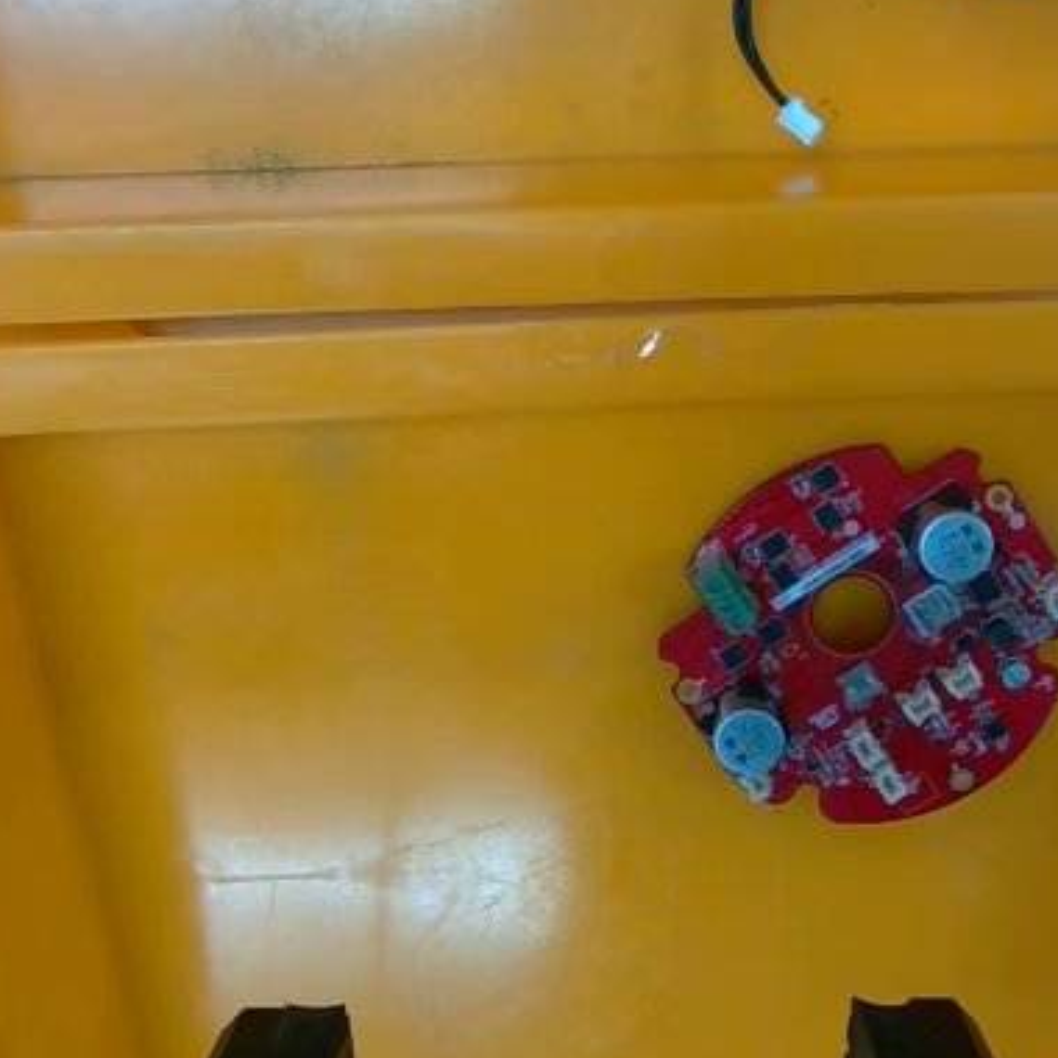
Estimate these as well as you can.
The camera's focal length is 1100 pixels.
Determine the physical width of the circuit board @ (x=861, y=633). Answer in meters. 0.089 m.
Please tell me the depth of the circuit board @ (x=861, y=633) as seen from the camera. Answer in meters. 0.262 m.
